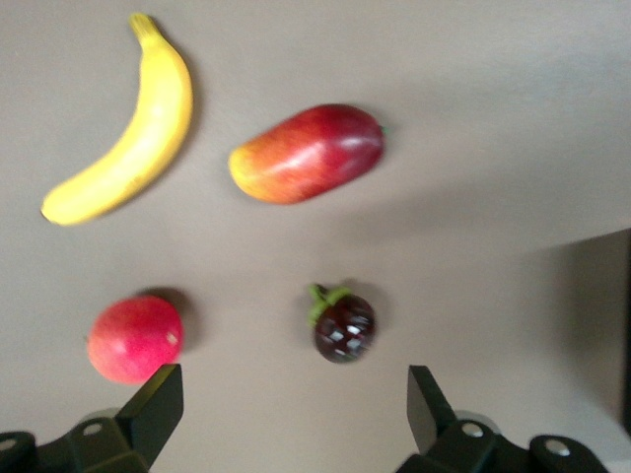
1. What's the distance to the small dark fruit seen at (x=343, y=328) from the camera position? No need to be exact.
approx. 32 cm
2. Please report the distance between the lens and the pinkish-red round fruit seen at (x=136, y=339). No need to be exact.
approx. 32 cm
3. What distance separates the point at (x=458, y=19) from the camera? No need to be exact.
approx. 29 cm
4. Would the point at (x=284, y=142) be farther from the viewpoint than the point at (x=353, y=245)?
no
5. depth from camera for the point at (x=425, y=318)
No need to be exact.
approx. 37 cm
6. Can you estimate how far the pinkish-red round fruit seen at (x=136, y=339) is from the small dark fruit seen at (x=343, y=328)? No need to be exact.
approx. 17 cm
7. For this image, determine the depth of the point at (x=175, y=267). No need to be exact.
approx. 37 cm
